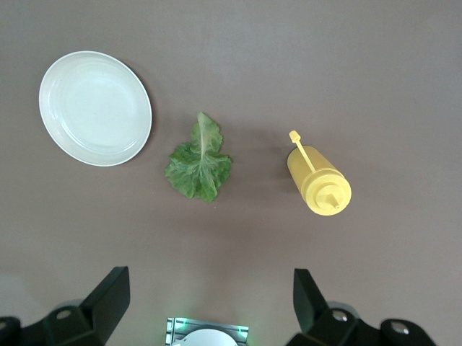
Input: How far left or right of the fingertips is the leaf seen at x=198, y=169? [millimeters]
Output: left: 50mm
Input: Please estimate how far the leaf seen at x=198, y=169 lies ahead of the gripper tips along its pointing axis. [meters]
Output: 0.364m
